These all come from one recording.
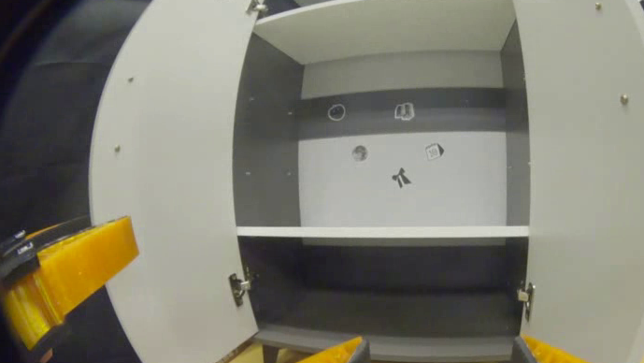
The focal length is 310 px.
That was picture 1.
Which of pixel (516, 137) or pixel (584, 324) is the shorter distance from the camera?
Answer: pixel (584, 324)
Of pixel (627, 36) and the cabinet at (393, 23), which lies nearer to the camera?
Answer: pixel (627, 36)
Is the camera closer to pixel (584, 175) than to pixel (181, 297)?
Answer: yes
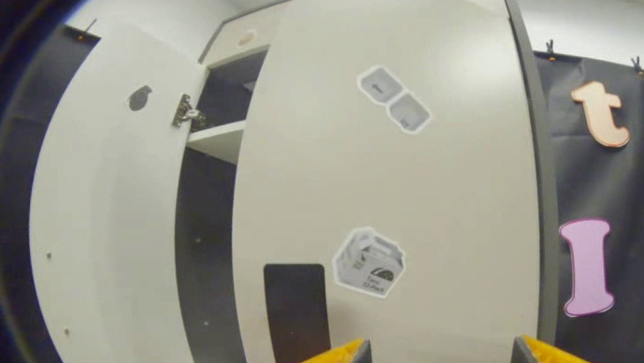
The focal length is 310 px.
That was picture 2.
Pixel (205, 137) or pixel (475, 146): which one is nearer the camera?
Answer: pixel (475, 146)
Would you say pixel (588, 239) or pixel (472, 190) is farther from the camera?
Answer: pixel (588, 239)
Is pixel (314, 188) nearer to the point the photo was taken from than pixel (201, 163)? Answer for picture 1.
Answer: no
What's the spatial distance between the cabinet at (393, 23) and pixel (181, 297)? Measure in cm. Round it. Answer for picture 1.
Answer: ~64 cm
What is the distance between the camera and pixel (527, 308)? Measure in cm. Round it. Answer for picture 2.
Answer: ~20 cm
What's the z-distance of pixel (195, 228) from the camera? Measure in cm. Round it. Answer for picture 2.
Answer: ~48 cm
